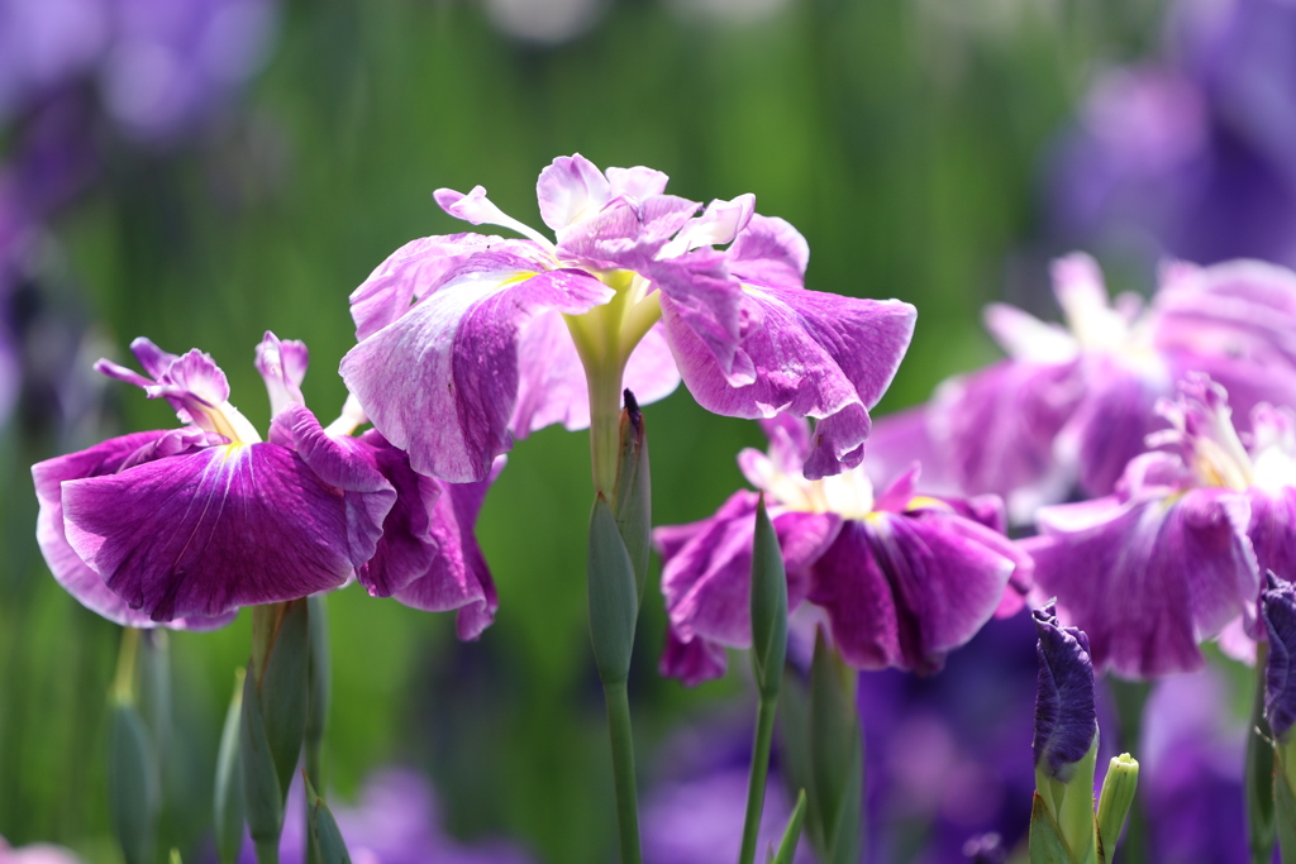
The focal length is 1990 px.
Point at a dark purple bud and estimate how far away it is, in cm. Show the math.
Location: (1063, 696)
Edges: (1054, 602), (1066, 781)
Apparent size = sqrt((1066 - 1054)**2 + (781 - 602)**2) = 179 px
Actual size ~ 4.5 cm
Distance from the camera = focal length * actual size / apparent size = 1990 * 4.5 / 179 = 50.0 cm
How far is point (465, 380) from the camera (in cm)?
49.0
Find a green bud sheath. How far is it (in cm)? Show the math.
Location: (767, 606)
Edges: (762, 495), (770, 697)
Apparent size = sqrt((770 - 762)**2 + (697 - 495)**2) = 202 px
Actual size ~ 5.3 cm
Distance from the camera = focal length * actual size / apparent size = 1990 * 5.3 / 202 = 52.2 cm
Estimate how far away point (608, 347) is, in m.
0.53
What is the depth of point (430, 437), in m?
0.49
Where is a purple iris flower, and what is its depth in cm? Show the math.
Location: (610, 323)
Edges: (358, 327), (914, 319)
Apparent size = sqrt((914 - 358)**2 + (327 - 319)**2) = 556 px
Actual size ~ 14.3 cm
Distance from the camera = focal length * actual size / apparent size = 1990 * 14.3 / 556 = 51.2 cm
